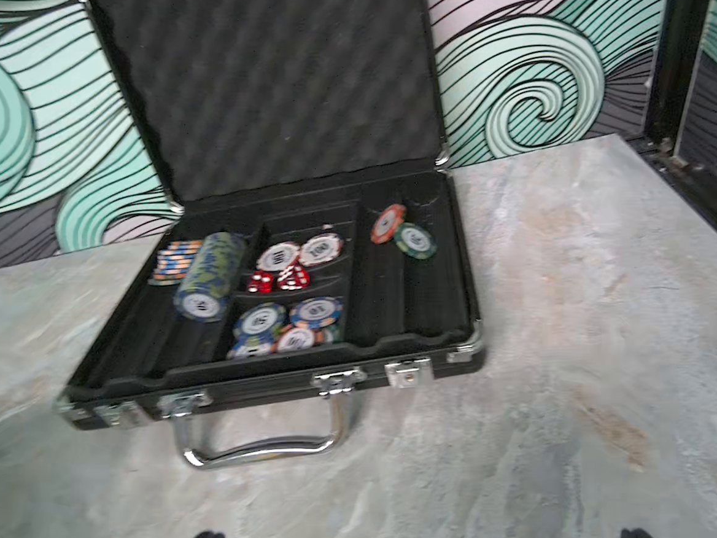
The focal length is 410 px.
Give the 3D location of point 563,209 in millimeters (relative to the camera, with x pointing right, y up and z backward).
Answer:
(174, 47, -326)

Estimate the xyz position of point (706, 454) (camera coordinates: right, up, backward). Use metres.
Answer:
(0.185, -0.092, -0.203)

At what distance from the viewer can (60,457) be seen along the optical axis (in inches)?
12.37

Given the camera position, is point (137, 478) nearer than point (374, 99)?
Yes

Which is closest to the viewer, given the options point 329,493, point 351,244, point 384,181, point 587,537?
point 587,537

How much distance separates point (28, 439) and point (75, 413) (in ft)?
0.17

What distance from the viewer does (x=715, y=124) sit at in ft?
1.18

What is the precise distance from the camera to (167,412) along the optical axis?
0.30 metres

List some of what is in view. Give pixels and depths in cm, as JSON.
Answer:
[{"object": "open black chip case", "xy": [274, 287], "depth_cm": 33.9}]

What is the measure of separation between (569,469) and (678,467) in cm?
5.5

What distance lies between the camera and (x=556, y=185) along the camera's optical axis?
13.52 inches

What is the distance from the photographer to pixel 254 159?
438mm

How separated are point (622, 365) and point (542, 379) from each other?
0.162 ft

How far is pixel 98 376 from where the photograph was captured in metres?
0.32

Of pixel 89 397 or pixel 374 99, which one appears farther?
pixel 374 99

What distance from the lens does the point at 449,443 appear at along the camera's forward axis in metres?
0.24

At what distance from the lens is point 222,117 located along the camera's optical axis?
16.82 inches

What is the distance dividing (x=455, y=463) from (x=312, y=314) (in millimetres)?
135
